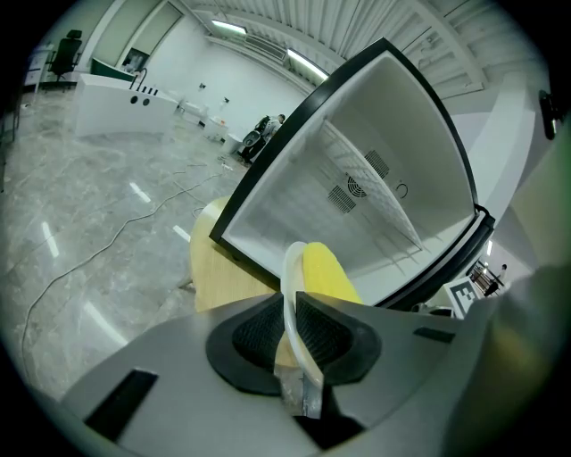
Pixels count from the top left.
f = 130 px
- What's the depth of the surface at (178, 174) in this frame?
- approx. 1280 mm
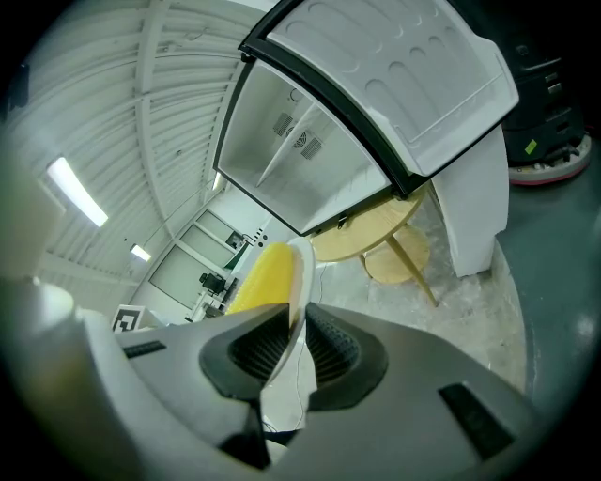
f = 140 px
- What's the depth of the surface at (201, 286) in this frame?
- approx. 4171 mm
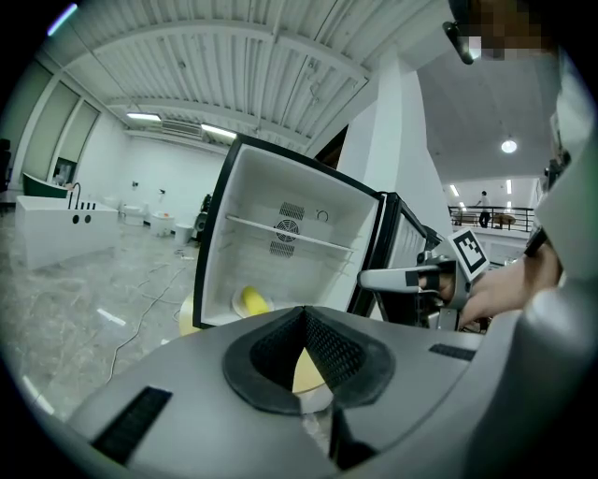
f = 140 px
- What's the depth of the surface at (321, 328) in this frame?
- approx. 84 mm
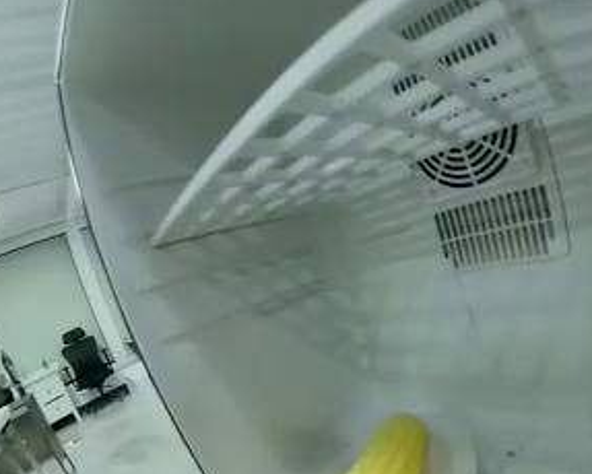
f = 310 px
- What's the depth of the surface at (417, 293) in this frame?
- approx. 270 mm
